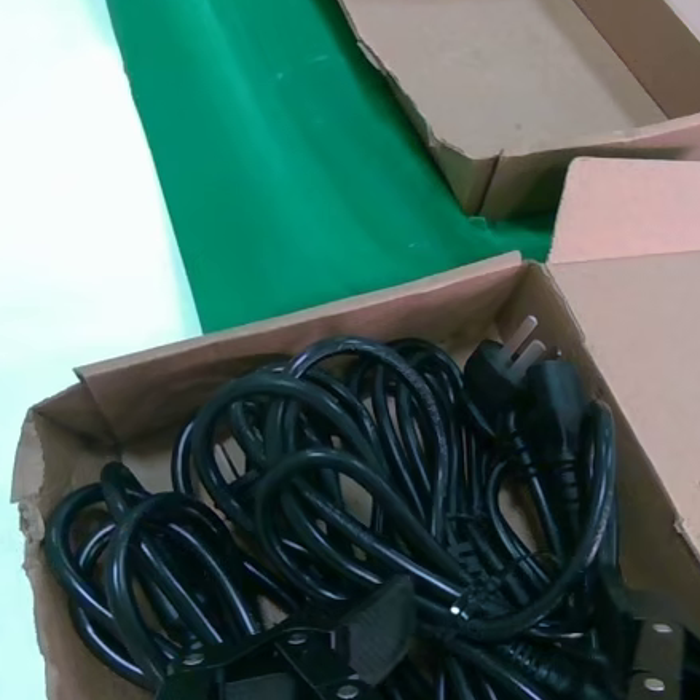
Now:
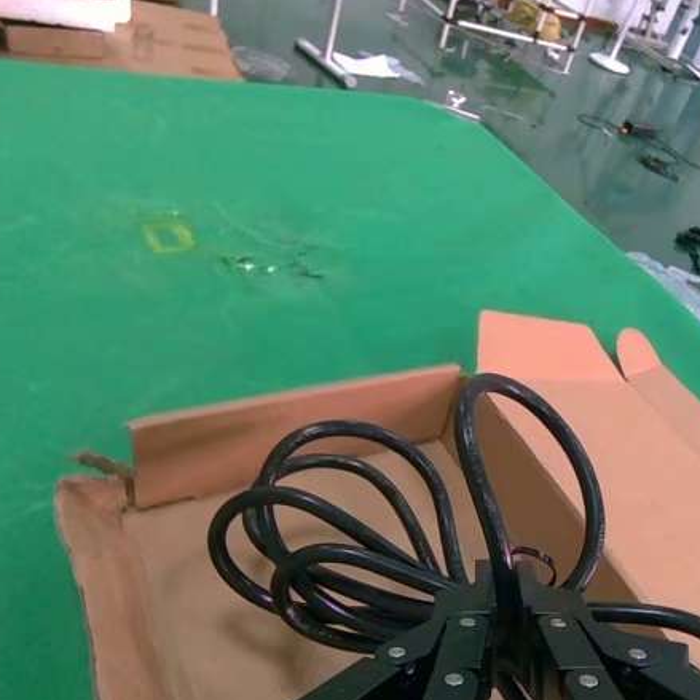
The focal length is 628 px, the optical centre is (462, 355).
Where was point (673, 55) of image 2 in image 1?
out of view
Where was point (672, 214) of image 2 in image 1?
out of view
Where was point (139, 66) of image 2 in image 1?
out of view
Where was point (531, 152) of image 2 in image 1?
out of view
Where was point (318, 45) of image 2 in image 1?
out of view
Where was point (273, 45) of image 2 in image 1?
out of view
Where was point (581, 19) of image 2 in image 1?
out of view
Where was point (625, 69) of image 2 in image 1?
out of view
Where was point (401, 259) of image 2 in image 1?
out of view
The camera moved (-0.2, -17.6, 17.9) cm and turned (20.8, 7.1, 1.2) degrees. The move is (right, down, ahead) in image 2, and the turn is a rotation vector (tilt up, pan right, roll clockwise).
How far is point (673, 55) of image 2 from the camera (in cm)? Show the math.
Same point in image 1: out of view, so can't triangulate
Depth by eye ≈ 528.9 cm
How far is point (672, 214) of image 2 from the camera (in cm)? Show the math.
Same point in image 1: out of view, so can't triangulate
Depth by eye ≈ 293.3 cm
